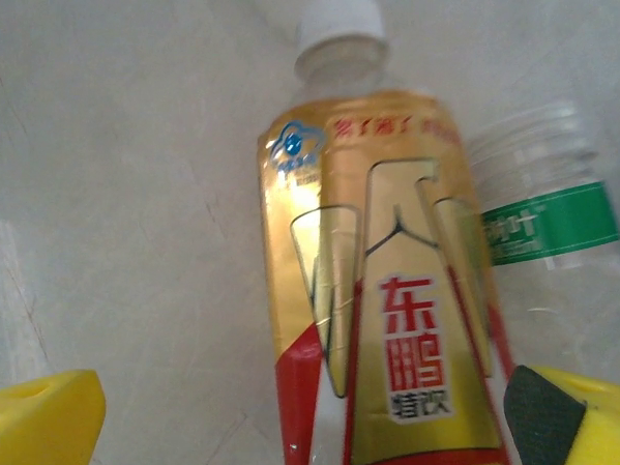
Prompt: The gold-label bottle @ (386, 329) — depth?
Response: 9.6 cm from the camera.

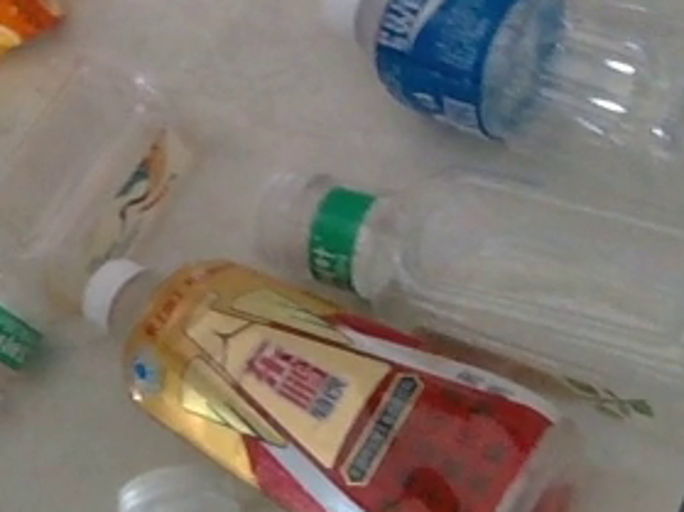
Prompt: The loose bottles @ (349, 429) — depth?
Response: 28.9 cm from the camera.

